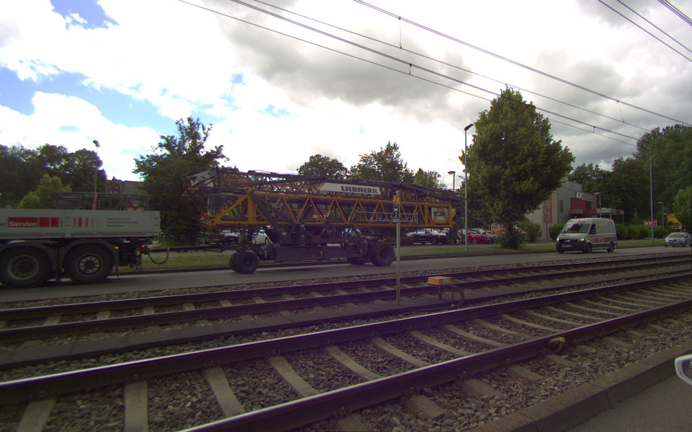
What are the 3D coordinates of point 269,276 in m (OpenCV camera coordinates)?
(-2.30, 1.62, 10.31)

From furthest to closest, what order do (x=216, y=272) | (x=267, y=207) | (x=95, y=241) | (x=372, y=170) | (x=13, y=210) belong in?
1. (x=372, y=170)
2. (x=267, y=207)
3. (x=216, y=272)
4. (x=95, y=241)
5. (x=13, y=210)

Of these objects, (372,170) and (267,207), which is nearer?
(267,207)

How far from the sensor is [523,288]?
7.71 m

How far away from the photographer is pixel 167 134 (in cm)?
2196

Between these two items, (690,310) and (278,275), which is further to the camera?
(278,275)

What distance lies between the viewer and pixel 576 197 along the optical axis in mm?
59251

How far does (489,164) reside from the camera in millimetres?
26355

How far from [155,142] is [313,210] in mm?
12135

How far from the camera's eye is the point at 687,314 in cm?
569

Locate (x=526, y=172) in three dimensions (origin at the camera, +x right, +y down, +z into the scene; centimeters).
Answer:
(1240, -312, 2482)

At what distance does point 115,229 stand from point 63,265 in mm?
1504

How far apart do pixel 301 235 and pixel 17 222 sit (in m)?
8.04

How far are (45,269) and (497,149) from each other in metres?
25.3

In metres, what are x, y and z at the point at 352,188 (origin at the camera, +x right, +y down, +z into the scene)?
(0.15, -1.29, 15.61)

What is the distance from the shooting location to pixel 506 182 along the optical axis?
25.2 metres

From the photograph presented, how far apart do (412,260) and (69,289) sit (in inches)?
521

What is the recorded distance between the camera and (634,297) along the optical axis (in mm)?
7458

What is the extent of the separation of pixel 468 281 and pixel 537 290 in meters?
1.53

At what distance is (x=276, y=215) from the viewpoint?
13344 mm

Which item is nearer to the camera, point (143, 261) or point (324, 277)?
point (324, 277)

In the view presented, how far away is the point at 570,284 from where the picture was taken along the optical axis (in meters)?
8.57

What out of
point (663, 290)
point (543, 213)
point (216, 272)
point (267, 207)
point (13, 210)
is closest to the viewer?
point (663, 290)
